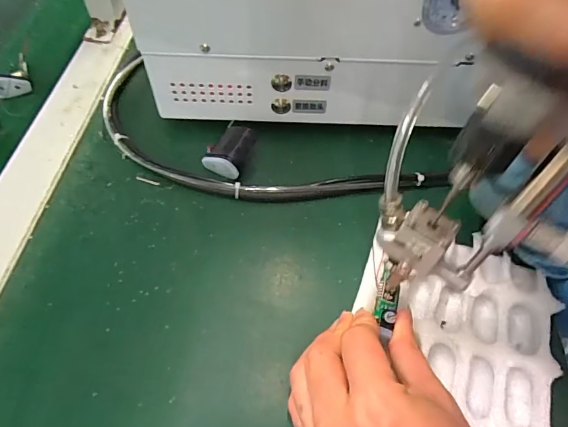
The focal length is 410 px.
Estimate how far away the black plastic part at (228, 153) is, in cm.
35.3
